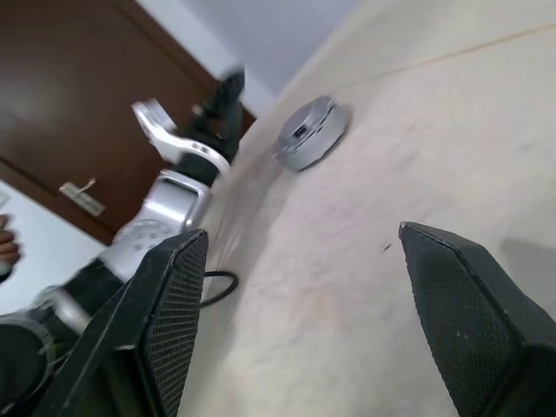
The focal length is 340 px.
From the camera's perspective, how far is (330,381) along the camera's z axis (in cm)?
18.8

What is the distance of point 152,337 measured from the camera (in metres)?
0.061

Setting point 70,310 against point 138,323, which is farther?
point 70,310

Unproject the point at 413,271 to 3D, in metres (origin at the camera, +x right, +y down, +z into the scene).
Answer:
(0.039, 0.018, 0.095)

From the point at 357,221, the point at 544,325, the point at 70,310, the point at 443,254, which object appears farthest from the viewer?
the point at 70,310

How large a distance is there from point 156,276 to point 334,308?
0.564 ft

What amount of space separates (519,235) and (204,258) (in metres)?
0.142

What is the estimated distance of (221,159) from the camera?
1.265 feet

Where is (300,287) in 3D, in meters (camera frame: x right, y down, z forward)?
(0.021, 0.061, 0.264)

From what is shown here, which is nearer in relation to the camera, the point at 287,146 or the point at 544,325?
the point at 544,325

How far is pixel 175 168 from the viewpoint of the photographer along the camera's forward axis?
38.5 cm

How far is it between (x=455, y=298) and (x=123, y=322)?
0.218 ft

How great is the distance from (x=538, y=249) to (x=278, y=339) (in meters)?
0.169

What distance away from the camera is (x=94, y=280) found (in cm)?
33.7

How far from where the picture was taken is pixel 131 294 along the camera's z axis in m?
0.066

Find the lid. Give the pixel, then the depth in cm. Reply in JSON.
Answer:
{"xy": [308, 129], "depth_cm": 35.8}

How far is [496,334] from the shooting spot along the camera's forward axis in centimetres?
6.0

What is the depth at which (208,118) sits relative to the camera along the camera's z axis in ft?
1.298
